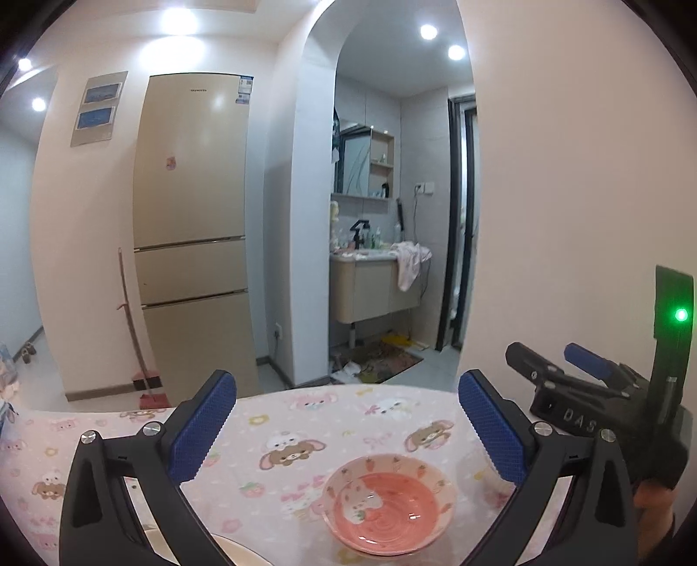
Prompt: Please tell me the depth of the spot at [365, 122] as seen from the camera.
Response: about 1.89 m

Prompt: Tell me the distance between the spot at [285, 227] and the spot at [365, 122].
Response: about 1.28 m

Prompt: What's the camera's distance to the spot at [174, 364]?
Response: about 1.02 m

